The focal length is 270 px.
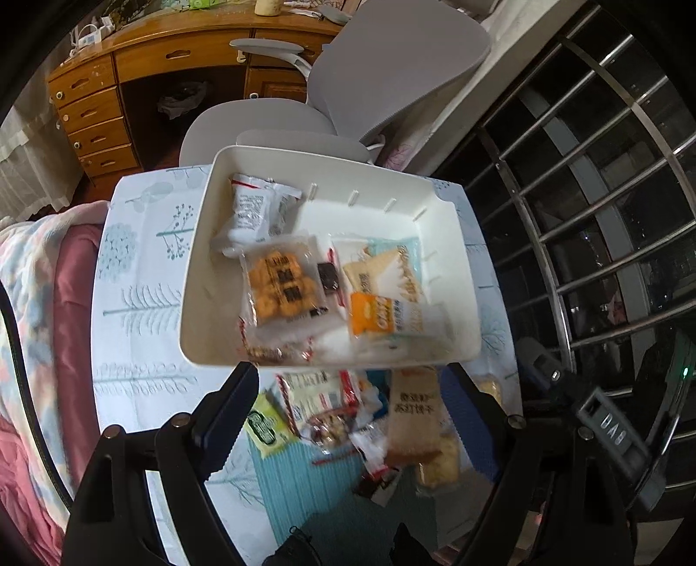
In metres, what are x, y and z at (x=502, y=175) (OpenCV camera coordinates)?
(0.386, -0.297, 0.538)

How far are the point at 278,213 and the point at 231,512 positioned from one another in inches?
14.84

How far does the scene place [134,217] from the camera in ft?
0.941

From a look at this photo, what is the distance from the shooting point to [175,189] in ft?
1.045

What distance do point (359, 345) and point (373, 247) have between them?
0.430 feet

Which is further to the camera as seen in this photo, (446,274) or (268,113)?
(268,113)

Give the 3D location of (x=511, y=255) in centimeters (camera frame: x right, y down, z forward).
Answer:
(39.8, -9.6, 55.7)

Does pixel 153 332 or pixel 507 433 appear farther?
pixel 153 332

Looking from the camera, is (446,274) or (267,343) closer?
(267,343)

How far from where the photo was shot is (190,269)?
0.712 ft

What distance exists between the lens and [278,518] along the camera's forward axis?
0.239 meters

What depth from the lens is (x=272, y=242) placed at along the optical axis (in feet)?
0.972

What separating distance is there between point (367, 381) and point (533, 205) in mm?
536

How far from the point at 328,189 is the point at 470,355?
288 millimetres

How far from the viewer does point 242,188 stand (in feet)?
0.990

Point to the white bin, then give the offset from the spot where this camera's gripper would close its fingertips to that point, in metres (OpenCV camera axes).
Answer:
(205, 304), offset (-0.151, -0.024, 0.129)

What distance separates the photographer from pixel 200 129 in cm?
58.6

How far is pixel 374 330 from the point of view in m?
0.296
